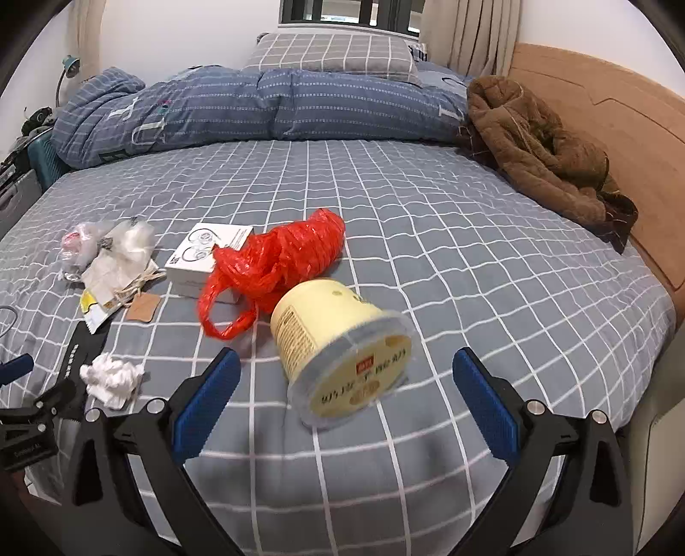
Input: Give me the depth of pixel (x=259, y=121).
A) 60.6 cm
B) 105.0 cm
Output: A)
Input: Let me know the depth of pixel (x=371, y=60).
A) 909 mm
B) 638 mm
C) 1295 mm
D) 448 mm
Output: B)
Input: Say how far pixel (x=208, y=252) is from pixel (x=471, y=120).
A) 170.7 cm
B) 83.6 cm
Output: B)
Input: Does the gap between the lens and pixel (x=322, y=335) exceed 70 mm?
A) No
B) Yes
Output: B)
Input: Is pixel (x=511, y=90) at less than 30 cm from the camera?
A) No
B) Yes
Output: A)
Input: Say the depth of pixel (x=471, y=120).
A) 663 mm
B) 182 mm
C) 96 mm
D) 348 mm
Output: A)
